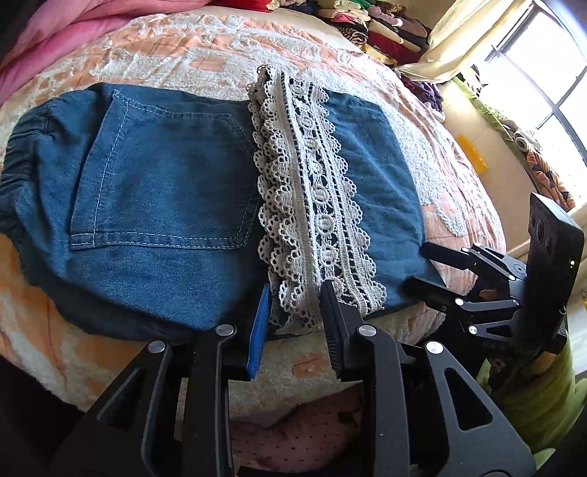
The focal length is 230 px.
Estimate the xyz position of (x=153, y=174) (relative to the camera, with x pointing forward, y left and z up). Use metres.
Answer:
(0.108, 0.079, 0.034)

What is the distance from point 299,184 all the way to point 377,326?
12.3 cm

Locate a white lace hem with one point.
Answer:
[312,191]

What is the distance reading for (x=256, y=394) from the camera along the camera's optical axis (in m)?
0.120

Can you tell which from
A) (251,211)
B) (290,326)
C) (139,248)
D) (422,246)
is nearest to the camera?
(139,248)

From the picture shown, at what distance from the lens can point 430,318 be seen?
199 mm

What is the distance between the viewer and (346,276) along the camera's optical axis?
13.2cm

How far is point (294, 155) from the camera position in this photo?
0.137m

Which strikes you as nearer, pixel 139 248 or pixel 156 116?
pixel 139 248

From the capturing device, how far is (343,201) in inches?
5.91

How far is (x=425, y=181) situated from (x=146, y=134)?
30.5 cm

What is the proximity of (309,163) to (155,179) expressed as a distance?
9.7cm

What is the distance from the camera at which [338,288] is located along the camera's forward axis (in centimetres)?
12.6

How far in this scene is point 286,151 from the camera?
136 millimetres

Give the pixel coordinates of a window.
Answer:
(550, 73)

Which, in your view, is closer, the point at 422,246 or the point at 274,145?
the point at 274,145

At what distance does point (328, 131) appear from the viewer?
0.549ft

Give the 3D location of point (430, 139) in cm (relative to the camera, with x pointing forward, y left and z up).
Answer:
(34.1, -25.9, 17.9)
